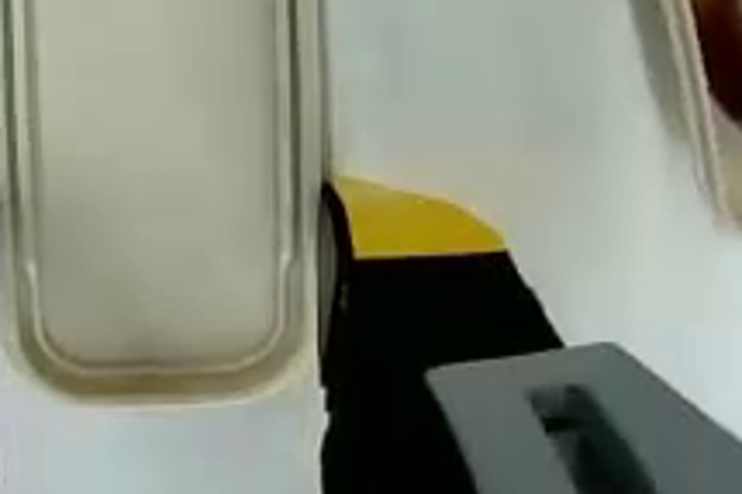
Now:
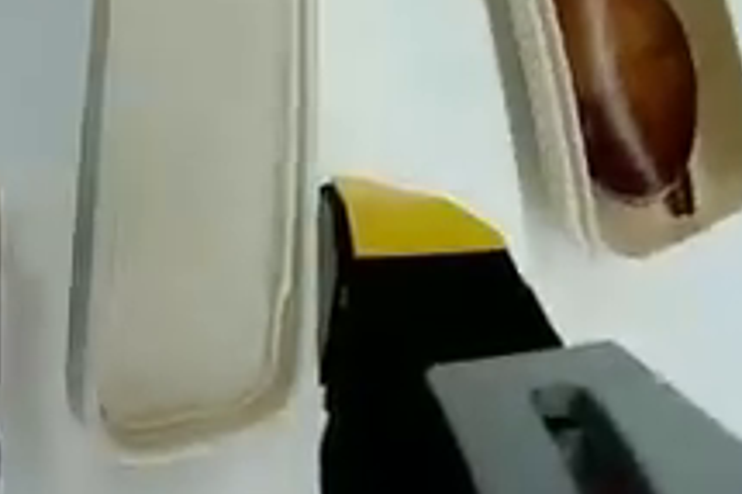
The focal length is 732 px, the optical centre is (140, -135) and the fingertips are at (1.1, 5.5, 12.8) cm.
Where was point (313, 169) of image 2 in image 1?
[320, 137]
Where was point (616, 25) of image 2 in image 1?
out of view
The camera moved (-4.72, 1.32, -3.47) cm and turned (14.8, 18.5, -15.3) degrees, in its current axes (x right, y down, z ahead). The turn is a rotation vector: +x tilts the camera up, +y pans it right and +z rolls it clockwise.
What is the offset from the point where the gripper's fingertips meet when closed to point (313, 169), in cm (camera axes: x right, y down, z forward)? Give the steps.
Match in image 1: (320, 137)
Lens distortion: significant, but it mostly cancels in the depth
Without the rotation = (320, 137) rotated by (-14.8, -18.5, 15.3) degrees = (-26, 387)
Shift in x = -26 - 313 = -339 px
Pixels from centre = -26 - 140 = -166 px
Depth = (focal length × move right - pixels from centre × move ahead) / shift = (732 × (-4.72) - (-166) × (-3.47)) / (-339) = (-3455.04 - 576.02) / (-339) = -4031.06 / (-339) = 11.9 cm
Right of the camera ≈ 3.1 cm
Down from the camera ≈ 5.4 cm
From the fingertips = (right, down, depth) - fingertips = (3.1, 5.4, 11.9) - (1.1, 5.5, 12.8) = (2.0, -0.1, -0.9) cm
Between the fingers? yes
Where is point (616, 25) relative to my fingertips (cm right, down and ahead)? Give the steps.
Match in image 1: out of view, so can't triangulate
Depth ≈ 13.4 cm
Right of the camera ≈ 10.5 cm
Down from the camera ≈ 3.5 cm
From the fingertips = (right, down, depth) - fingertips = (10.5, 3.5, 13.4) - (1.1, 5.5, 12.8) = (9.4, -2.0, 0.6) cm
Between the fingers? no
